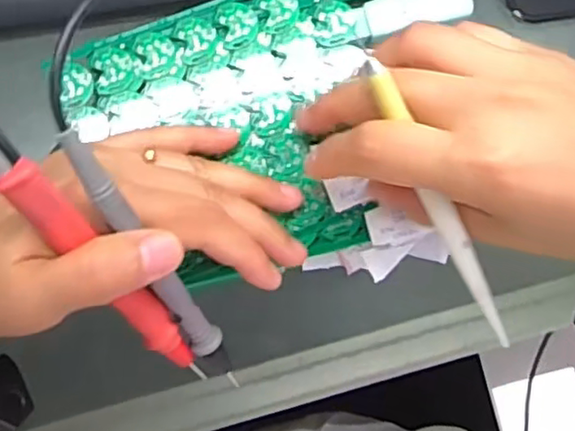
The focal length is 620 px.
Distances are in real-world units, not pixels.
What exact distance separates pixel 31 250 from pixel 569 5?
383 millimetres

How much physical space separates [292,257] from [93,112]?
0.115 m

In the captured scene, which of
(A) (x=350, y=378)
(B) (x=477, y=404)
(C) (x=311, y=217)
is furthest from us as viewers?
(B) (x=477, y=404)

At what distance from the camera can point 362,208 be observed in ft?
0.934

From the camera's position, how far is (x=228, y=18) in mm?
293

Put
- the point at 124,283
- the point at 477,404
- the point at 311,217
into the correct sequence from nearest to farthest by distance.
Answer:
1. the point at 124,283
2. the point at 311,217
3. the point at 477,404

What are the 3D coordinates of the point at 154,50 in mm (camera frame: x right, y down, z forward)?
(-62, -77, 290)

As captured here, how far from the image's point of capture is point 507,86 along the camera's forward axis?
218mm

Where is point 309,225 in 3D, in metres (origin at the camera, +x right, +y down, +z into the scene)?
(0.010, 0.005, 0.284)

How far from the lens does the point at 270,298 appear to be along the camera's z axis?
1.246 feet

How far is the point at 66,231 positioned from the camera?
0.205 m

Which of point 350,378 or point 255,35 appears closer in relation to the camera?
point 255,35

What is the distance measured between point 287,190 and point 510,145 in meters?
0.099

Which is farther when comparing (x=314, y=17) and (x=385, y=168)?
(x=314, y=17)

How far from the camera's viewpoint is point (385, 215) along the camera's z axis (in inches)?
11.20

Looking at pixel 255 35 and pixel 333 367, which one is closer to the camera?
pixel 255 35

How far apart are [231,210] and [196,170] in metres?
0.024

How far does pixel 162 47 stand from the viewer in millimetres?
291

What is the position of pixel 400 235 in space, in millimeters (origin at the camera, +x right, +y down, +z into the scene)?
(52, 9, 286)

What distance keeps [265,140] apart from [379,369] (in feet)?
0.572

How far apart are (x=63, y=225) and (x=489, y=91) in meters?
0.151

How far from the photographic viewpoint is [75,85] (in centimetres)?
28.5

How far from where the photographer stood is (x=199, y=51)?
0.292 meters
